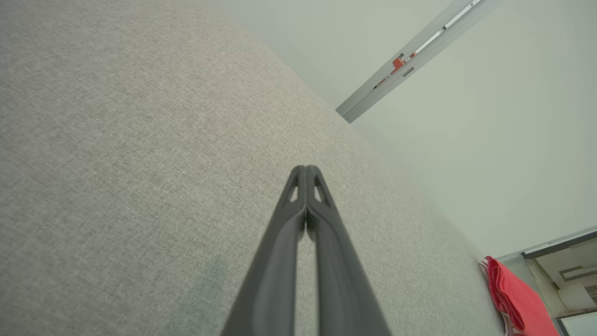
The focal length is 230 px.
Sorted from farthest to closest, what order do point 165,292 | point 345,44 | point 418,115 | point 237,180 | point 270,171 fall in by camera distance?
1. point 418,115
2. point 345,44
3. point 270,171
4. point 237,180
5. point 165,292

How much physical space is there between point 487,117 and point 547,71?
0.568ft

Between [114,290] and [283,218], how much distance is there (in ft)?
0.37

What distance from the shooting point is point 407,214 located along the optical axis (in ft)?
1.20

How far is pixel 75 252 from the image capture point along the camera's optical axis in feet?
0.37

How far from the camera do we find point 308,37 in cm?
64.3

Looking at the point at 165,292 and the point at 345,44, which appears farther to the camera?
the point at 345,44

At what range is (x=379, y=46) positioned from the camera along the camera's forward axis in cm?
62.1

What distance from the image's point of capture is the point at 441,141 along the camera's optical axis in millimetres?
738

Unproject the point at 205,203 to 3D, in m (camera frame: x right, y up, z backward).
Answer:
(-0.069, -0.032, -0.167)

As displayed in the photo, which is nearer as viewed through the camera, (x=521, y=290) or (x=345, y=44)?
(x=521, y=290)

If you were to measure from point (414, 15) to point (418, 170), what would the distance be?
50.1 centimetres

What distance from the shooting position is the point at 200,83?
8.98 inches

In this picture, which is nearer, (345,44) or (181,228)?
(181,228)

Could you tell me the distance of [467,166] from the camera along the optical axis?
0.77m

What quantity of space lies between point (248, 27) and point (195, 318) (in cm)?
72.1

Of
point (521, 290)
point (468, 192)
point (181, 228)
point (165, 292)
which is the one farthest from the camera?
point (468, 192)

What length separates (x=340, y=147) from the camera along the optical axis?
34.2 cm

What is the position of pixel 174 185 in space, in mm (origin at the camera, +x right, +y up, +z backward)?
(-88, -17, -160)

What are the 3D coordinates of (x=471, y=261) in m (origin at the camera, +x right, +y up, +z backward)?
(0.365, -0.211, -0.463)

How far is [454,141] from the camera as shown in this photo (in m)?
0.73

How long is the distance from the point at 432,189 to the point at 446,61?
18.30 inches

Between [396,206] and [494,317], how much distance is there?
11.50 inches
